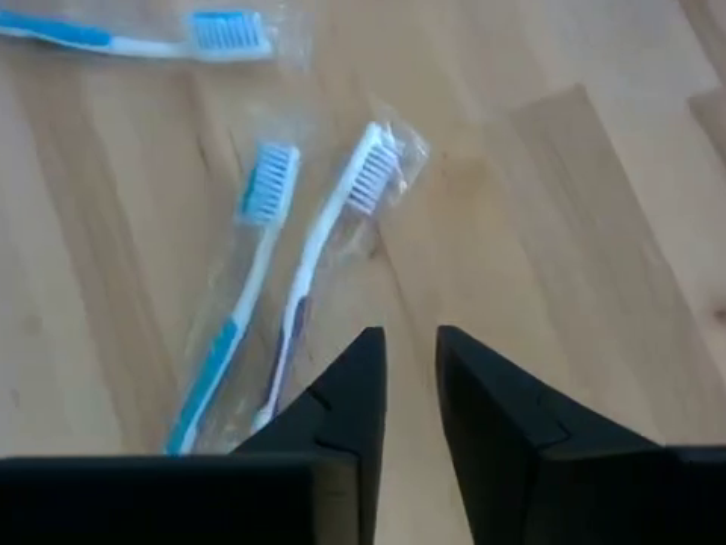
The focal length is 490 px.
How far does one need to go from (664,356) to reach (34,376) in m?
0.243

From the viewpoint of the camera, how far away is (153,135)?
20.4 centimetres

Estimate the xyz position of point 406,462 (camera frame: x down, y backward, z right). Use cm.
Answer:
(6.9, -18.0, 1.6)

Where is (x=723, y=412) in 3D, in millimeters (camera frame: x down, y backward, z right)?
(49, -169, 127)

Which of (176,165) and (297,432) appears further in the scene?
(176,165)

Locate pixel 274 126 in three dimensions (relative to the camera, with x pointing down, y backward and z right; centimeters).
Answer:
(-5.9, -19.8, -3.6)

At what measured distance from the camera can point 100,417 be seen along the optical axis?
0.641 ft

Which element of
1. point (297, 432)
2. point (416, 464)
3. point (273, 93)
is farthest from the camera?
point (273, 93)

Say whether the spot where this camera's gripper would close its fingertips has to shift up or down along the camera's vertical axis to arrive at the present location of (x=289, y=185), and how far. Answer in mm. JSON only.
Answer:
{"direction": "up", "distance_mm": 52}

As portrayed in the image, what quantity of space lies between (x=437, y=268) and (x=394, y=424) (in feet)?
0.197

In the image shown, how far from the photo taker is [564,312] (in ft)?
0.586

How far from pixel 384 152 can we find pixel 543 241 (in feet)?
0.225

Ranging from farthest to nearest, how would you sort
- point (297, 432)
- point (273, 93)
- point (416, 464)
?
point (273, 93) → point (416, 464) → point (297, 432)

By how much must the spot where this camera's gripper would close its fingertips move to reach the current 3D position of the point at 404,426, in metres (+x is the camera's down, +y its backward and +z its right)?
(0.039, -0.072, 0.003)

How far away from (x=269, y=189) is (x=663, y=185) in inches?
5.83

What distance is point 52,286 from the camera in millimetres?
203

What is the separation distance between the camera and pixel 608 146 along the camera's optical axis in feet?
0.599

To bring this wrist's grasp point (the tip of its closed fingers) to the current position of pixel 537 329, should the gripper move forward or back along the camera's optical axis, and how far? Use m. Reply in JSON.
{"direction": "forward", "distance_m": 0.070}

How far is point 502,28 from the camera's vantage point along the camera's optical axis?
0.191 metres

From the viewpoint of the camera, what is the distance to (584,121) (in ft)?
0.605

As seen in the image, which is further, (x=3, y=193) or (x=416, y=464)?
(x=3, y=193)

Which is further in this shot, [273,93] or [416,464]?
[273,93]

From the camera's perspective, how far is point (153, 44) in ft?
0.670

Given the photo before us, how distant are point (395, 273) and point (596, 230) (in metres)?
0.076

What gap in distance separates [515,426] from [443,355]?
34 millimetres

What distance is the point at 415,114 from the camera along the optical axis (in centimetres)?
19.2

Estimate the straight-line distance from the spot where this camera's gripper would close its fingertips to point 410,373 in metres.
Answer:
0.076
